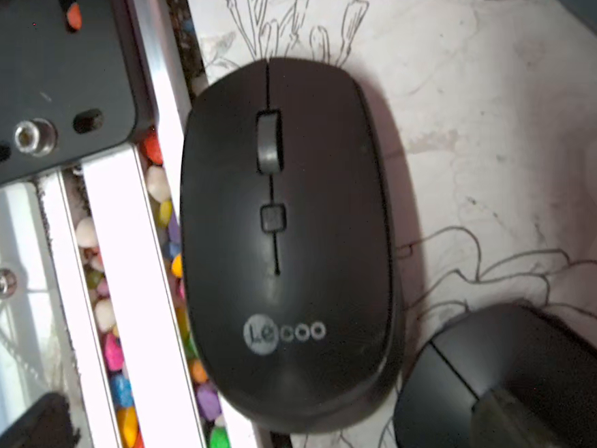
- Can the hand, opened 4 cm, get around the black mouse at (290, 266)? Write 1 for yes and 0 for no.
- 0
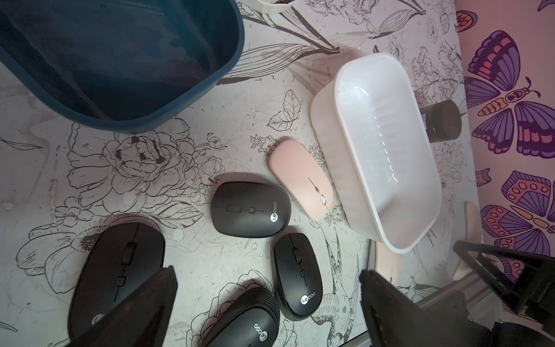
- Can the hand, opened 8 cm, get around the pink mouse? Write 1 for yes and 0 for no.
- 1
